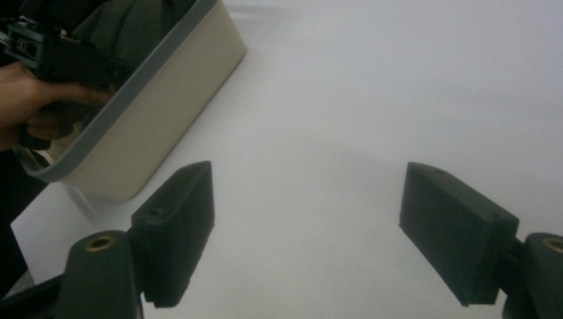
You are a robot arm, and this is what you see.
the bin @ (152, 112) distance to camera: 29.2 centimetres
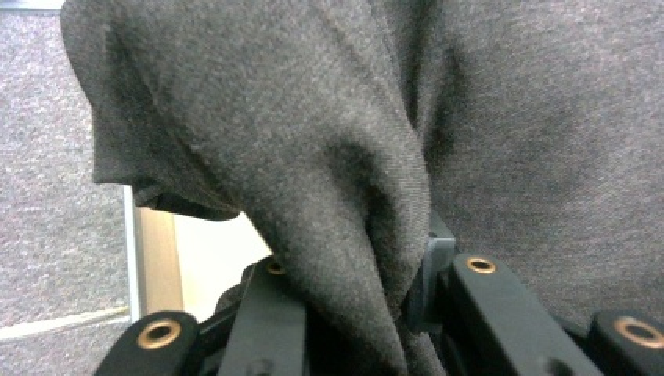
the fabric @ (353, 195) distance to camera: 6.3 centimetres
